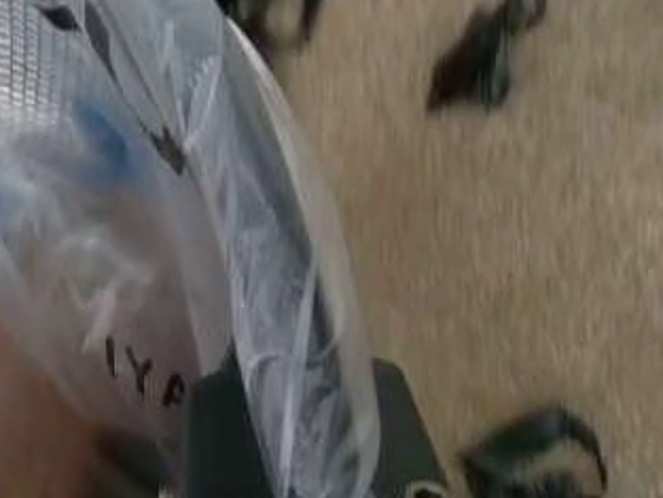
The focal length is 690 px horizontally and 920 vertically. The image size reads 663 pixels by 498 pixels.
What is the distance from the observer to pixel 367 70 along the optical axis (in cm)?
45.9

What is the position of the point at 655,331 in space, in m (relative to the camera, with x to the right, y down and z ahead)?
(0.146, 0.030, 0.346)

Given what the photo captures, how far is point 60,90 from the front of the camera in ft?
0.50

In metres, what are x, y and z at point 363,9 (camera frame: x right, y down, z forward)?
(0.017, -0.115, 0.470)

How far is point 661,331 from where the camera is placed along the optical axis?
34.6 cm

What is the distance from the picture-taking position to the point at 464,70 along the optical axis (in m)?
0.43

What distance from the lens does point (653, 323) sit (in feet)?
1.14

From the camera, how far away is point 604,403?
348 millimetres

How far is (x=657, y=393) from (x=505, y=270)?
84 millimetres

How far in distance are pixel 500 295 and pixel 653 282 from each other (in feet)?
0.22

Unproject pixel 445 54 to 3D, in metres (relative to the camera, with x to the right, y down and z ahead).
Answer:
(0.064, -0.085, 0.436)

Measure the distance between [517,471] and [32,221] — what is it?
0.27 metres

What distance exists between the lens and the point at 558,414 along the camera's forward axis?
355 mm

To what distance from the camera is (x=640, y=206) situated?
36.5cm

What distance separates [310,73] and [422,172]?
0.340 ft

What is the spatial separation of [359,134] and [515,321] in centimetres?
13.4

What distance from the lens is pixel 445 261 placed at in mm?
402
